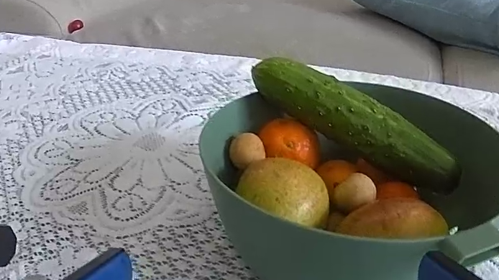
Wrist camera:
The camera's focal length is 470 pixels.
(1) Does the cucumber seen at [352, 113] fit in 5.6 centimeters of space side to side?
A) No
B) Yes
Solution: B
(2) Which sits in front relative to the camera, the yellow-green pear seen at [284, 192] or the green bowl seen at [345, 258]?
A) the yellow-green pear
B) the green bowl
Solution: B
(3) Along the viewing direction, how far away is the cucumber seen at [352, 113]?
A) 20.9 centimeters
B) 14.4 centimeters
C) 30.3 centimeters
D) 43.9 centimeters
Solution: C
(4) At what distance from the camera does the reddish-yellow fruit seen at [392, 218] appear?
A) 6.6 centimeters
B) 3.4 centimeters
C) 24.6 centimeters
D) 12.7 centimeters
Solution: C
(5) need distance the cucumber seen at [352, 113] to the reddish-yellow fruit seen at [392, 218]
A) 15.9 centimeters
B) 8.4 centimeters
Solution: B
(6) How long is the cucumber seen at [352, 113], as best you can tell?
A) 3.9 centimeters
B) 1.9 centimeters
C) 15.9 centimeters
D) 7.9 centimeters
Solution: C
